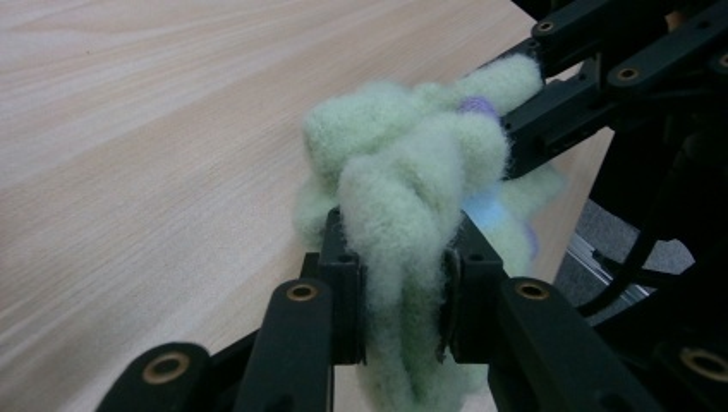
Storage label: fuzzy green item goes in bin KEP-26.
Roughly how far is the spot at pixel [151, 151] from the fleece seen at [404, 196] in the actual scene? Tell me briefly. Just about 12.5 cm.
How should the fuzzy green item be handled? Grip it gently and lift it slowly so the soft material doesn't get pulled or snagged.
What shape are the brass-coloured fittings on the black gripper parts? Round, like rings
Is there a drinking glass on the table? No, there is no drinking glass on the table.
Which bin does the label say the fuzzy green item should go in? Bin KEP-26
